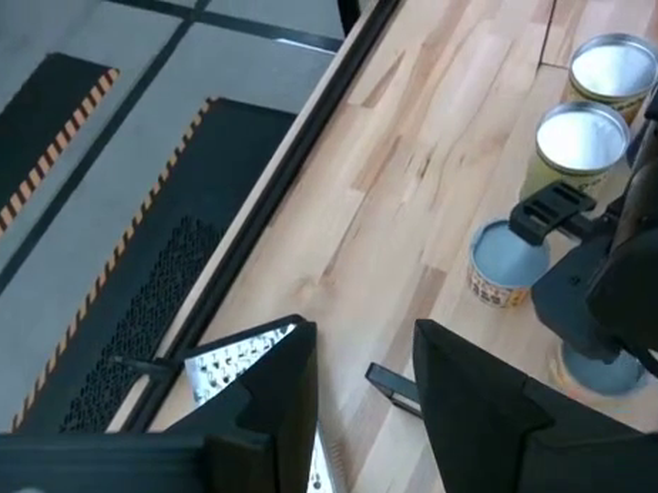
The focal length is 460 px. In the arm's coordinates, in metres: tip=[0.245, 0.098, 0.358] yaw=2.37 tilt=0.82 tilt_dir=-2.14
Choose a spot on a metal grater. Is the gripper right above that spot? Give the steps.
Metal grater: at (214, 368)
Where the gripper would land: (416, 446)
Gap right in the image ≈ -0.182 m
Gap up in the image ≈ 0.067 m
Image right, in the arm's axes = (cos(yaw), sin(yaw)) = (cos(2.37), sin(2.37)) = (-0.717, 0.697)
Image up, in the arm's axes = (-sin(yaw), cos(yaw)) = (-0.697, -0.717)
Move = gap right × image right + gap up × image up = -0.182 × (-0.717, 0.697) + 0.067 × (-0.697, -0.717) = (0.084, -0.175) m
Target = tip + move = (0.245, 0.098) + (0.084, -0.175) = (0.329, -0.077) m
Length of the move = √(0.084² + (-0.175)²) = 0.194 m
Lined up (within 0.02 m)? 0.194 ≥ 0.02, so no
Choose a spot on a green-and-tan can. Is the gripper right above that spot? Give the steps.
Green-and-tan can: at (581, 130)
Where the gripper would land: (416, 446)
Gap right in the image ≈ 0.155 m
Gap up in the image ≈ 0.225 m
Image right, in the arm's axes = (cos(yaw), sin(yaw)) = (cos(2.37), sin(2.37)) = (-0.717, 0.697)
Image up, in the arm's axes = (-sin(yaw), cos(yaw)) = (-0.697, -0.717)
Move = gap right × image right + gap up × image up = 0.155 × (-0.717, 0.697) + 0.225 × (-0.697, -0.717) = (-0.268, -0.053) m
Target = tip + move = (0.245, 0.098) + (-0.268, -0.053) = (-0.023, 0.045) m
Length of the move = √((-0.268)² + (-0.053)²) = 0.273 m
Lined up (within 0.02 m)? 0.273 ≥ 0.02, so no
